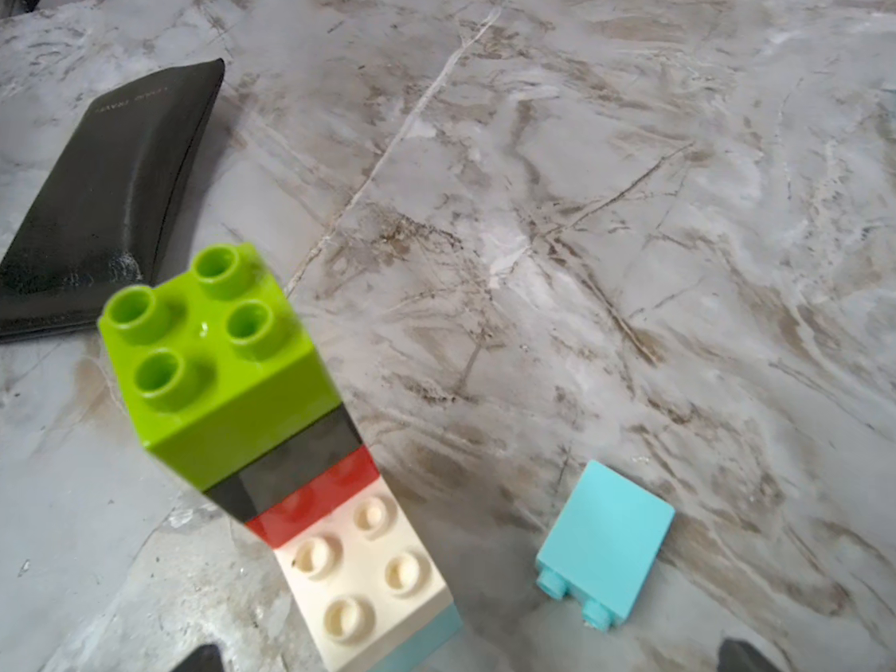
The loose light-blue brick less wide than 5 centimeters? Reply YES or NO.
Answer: YES
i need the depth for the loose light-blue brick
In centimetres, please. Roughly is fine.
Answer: About 17 centimeters
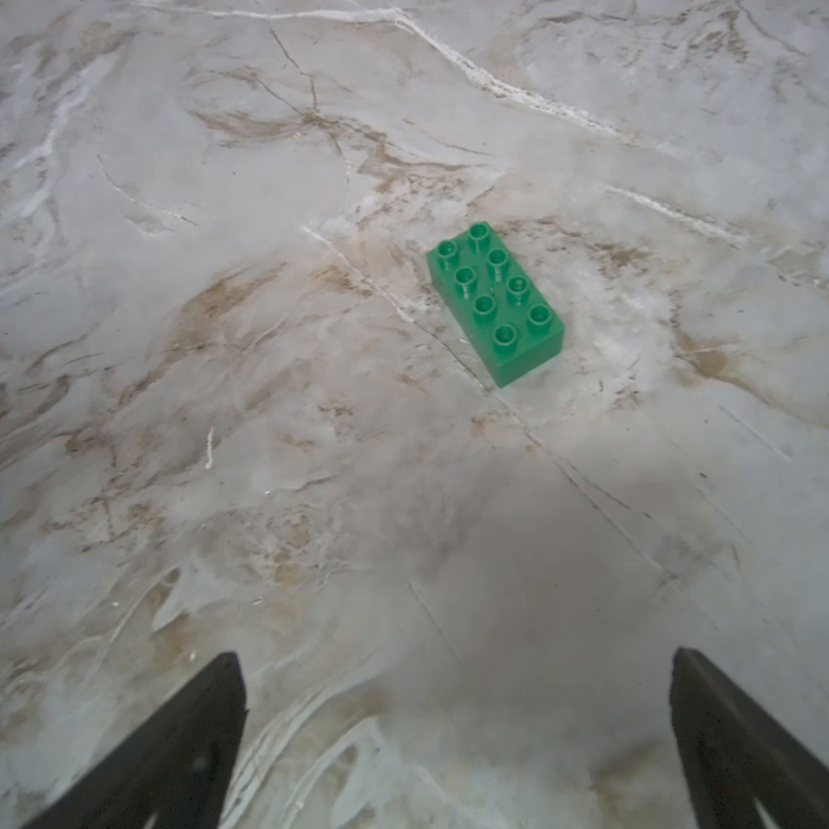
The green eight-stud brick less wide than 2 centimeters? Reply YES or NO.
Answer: NO
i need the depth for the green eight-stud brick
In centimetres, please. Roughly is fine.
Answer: About 19 centimeters
